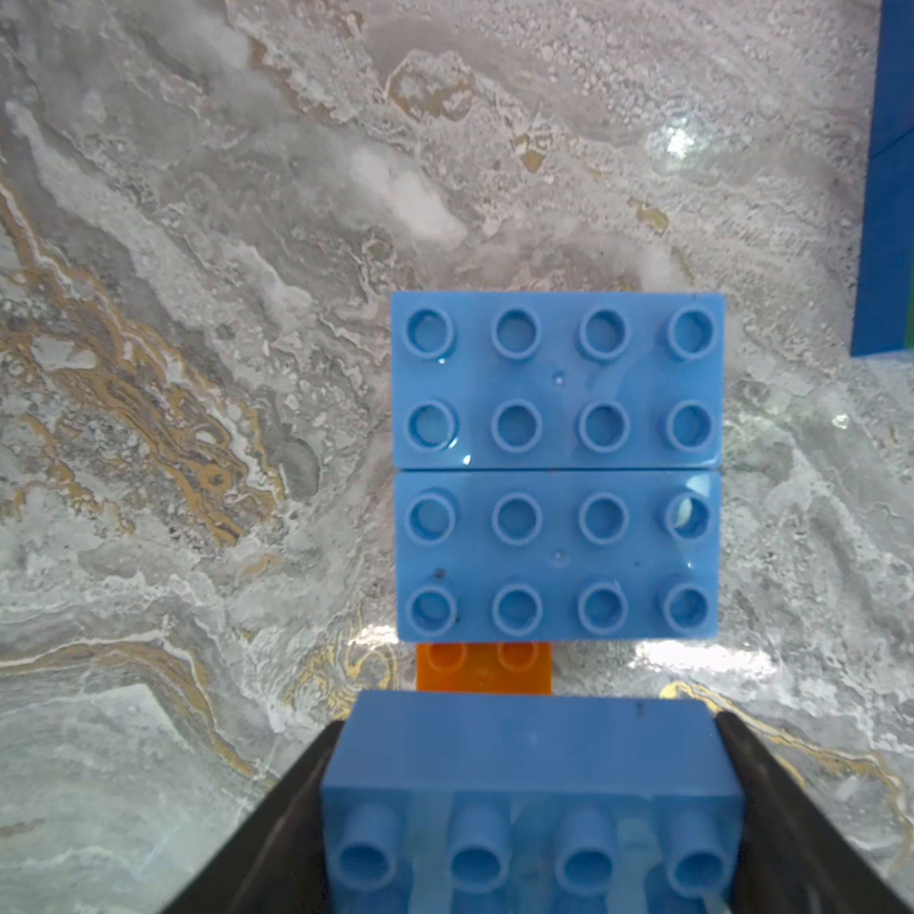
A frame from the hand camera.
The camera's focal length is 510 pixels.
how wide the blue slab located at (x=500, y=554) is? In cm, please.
3.0
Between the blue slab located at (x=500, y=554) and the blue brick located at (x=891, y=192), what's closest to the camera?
blue slab
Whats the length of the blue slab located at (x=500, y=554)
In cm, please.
6.2
